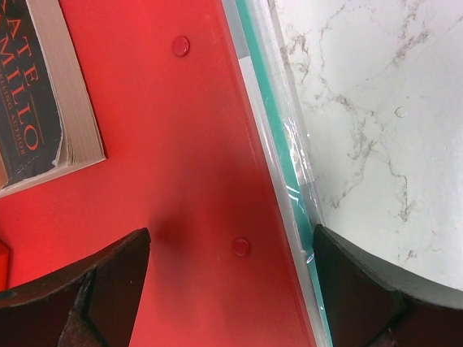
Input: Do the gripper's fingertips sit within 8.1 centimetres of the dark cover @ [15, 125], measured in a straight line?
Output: No.
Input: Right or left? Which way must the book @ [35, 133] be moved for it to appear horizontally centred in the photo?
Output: Right.
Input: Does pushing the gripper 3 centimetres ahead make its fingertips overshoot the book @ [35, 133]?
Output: No.
